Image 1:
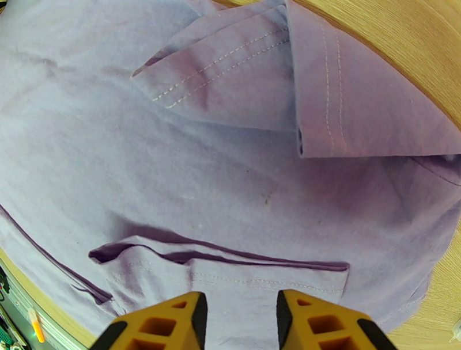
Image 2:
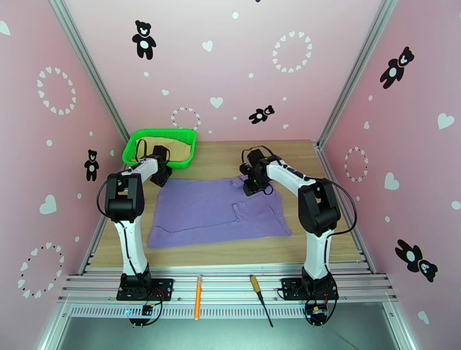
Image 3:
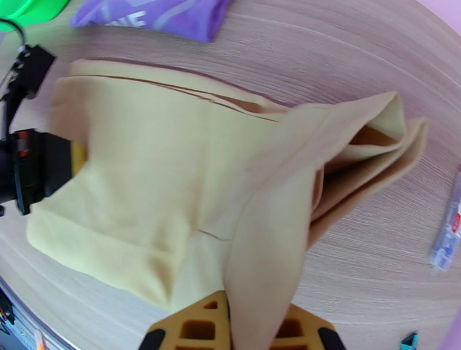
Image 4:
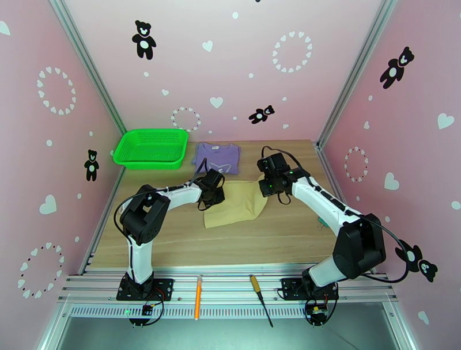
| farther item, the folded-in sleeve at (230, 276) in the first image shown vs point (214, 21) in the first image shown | The folded-in sleeve at (230, 276) in the first image shown |
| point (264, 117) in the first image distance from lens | 11.0 centimetres |
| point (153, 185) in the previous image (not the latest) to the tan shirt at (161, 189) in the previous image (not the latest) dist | 1.0 centimetres |
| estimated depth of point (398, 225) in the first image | 12.3 centimetres |
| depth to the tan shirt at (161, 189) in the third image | 22.4 centimetres |
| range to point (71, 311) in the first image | 19.6 centimetres |
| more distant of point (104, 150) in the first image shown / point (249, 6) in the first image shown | Point (104, 150) in the first image shown |
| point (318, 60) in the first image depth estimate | 10.0 centimetres |
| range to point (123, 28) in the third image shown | 23.1 centimetres |
